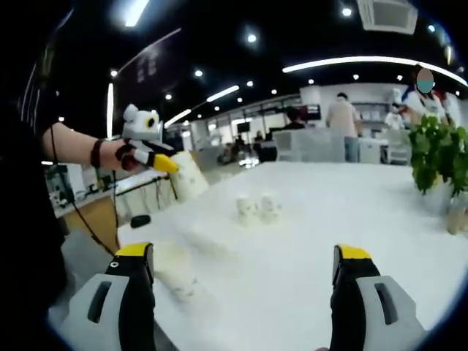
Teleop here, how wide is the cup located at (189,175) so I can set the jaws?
About 2.3in across.
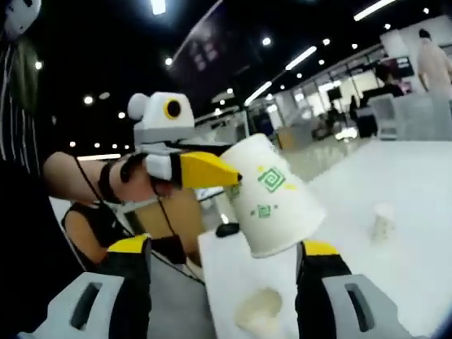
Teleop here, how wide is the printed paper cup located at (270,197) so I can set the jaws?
About 2.2in across.
